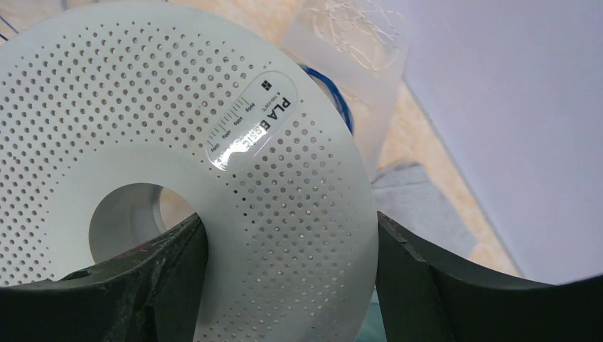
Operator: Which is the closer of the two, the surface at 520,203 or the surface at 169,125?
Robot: The surface at 169,125.
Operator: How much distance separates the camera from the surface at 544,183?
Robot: Approx. 47.7 centimetres.
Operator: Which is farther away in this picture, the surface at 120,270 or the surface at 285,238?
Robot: The surface at 285,238.
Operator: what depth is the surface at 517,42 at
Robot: Approx. 41.3 centimetres.
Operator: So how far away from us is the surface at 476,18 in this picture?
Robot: Approx. 43.4 centimetres.
